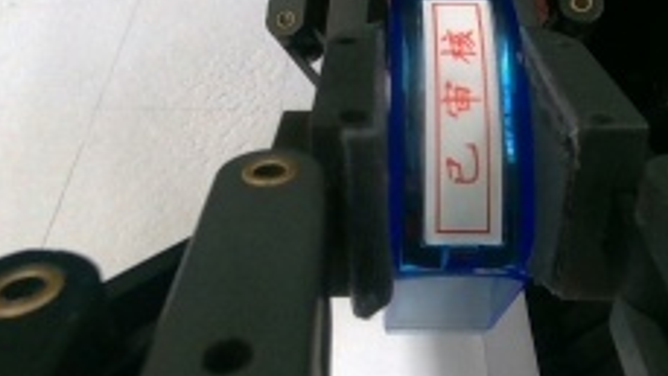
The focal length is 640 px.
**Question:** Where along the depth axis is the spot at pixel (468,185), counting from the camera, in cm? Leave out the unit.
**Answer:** 8.4

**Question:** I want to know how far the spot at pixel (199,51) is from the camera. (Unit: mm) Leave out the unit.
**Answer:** 355

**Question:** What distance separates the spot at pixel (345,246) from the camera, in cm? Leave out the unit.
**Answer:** 8.7

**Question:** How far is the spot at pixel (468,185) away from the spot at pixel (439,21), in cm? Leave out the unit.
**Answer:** 2.3

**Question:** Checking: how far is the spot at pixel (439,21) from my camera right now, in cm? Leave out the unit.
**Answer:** 8.6

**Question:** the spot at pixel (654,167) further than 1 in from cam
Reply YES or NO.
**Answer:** YES

